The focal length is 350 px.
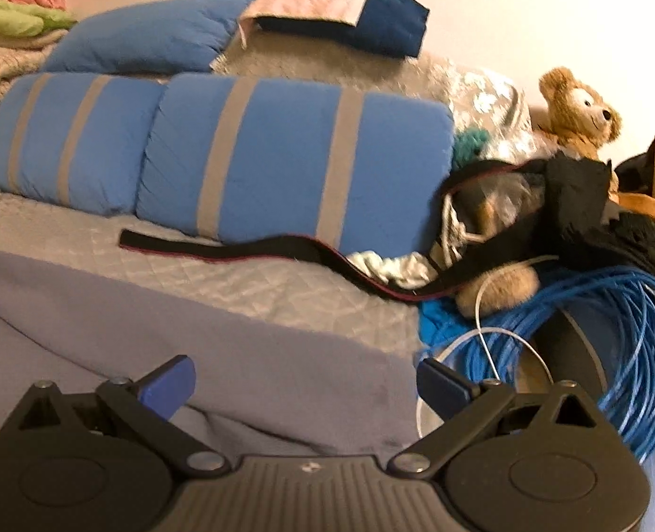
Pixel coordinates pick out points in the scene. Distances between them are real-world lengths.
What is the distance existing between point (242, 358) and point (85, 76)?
81.2 cm

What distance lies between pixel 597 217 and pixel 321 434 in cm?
49.0

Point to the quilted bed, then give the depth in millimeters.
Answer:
[290,287], 501 millimeters

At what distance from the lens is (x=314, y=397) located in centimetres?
29.5

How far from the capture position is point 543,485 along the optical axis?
0.042m

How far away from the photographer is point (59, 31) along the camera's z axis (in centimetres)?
72.1

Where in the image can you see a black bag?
(593,220)

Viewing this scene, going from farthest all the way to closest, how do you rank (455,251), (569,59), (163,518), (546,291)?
(569,59), (455,251), (546,291), (163,518)

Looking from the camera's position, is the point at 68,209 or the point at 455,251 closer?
the point at 455,251

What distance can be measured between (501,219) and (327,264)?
293mm

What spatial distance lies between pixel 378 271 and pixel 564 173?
0.353 metres

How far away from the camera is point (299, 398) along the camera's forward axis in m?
0.289

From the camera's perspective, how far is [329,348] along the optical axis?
0.350 m

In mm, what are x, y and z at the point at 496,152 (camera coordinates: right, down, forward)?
(293, -196, 535)

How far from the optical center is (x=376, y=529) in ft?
0.129

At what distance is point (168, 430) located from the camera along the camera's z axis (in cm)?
6.2

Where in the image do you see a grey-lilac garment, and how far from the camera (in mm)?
[197, 334], 326 mm

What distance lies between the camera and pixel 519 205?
48.1 cm

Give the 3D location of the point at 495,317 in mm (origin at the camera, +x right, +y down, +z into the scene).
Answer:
(228, 68, 432)

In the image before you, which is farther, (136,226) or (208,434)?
(136,226)

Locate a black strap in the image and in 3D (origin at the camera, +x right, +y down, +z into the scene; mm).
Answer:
(225,249), at (-170, -27, 571)

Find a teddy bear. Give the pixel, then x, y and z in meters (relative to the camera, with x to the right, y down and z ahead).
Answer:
(579,107), at (0.602, -0.375, 0.605)
